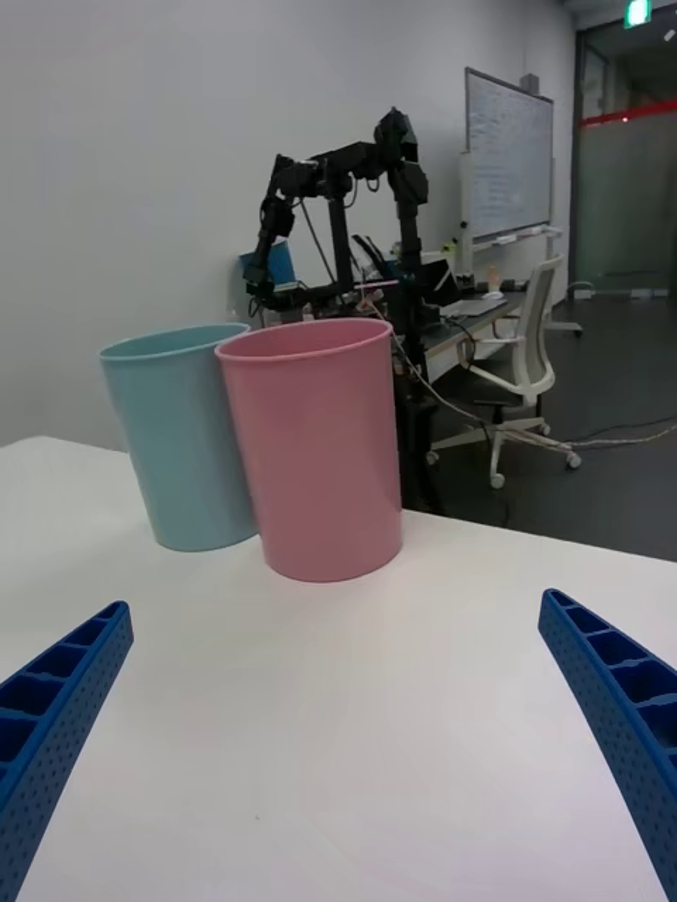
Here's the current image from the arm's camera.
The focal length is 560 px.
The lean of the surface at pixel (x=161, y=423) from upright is 3°.
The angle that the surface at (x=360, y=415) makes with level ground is 87°.
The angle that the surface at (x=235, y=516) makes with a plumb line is 2°.
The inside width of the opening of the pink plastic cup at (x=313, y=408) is 6.2 inches.
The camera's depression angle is 21°.
